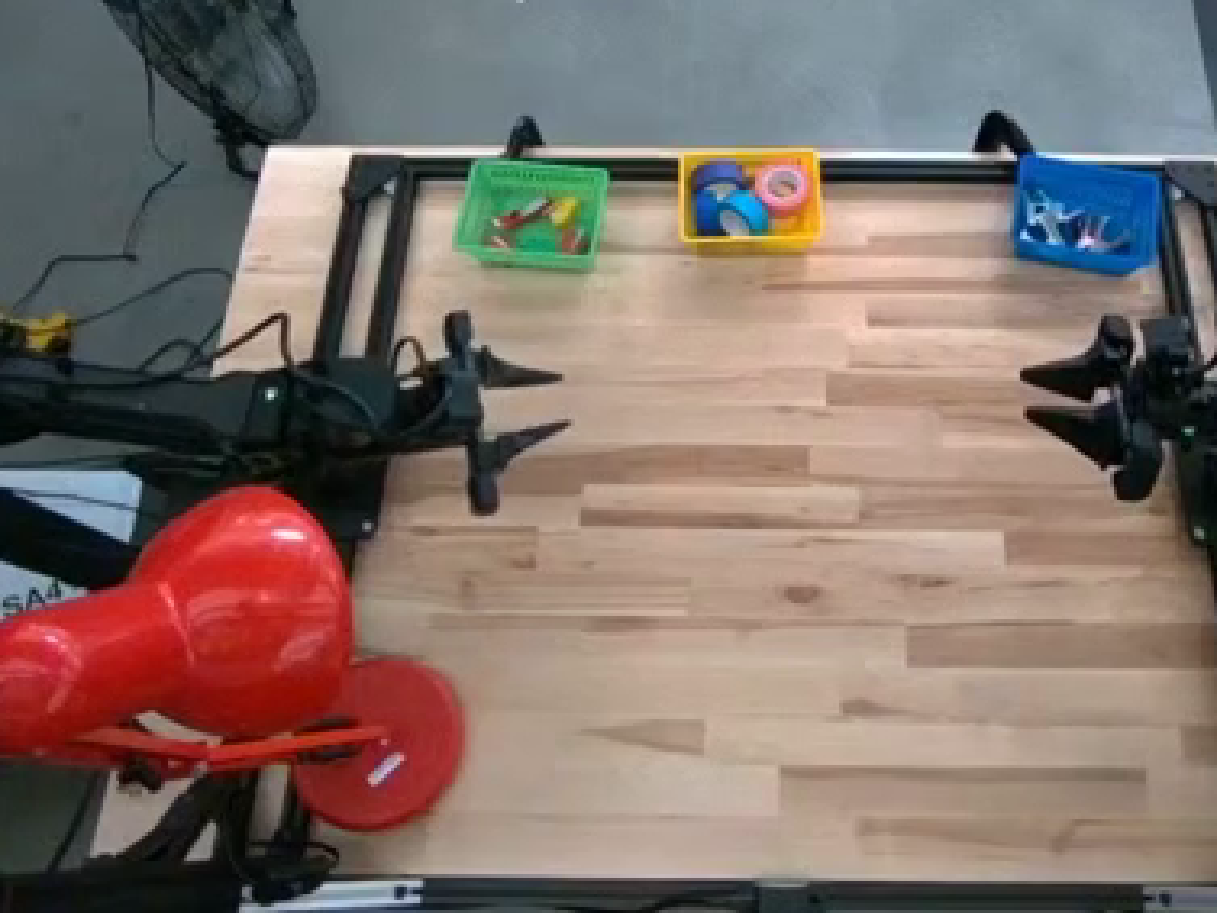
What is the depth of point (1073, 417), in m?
0.86
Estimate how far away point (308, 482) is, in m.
0.92
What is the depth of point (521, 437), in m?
0.93
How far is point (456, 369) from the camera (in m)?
0.86
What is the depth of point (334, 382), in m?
0.81
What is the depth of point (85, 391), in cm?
82.0
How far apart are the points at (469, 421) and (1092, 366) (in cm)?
54.0
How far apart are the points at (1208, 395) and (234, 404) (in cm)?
81.0
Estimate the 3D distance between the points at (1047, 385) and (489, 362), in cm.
50.1
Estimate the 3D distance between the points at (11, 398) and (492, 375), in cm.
36.7
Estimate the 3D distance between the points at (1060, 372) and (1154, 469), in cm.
13.5
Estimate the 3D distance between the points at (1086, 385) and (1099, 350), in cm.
3.7
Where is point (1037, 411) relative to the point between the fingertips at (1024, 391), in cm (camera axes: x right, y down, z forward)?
0.4, 1.5, -2.9
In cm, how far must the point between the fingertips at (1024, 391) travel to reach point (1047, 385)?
3.6
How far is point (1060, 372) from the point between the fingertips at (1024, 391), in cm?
4.2
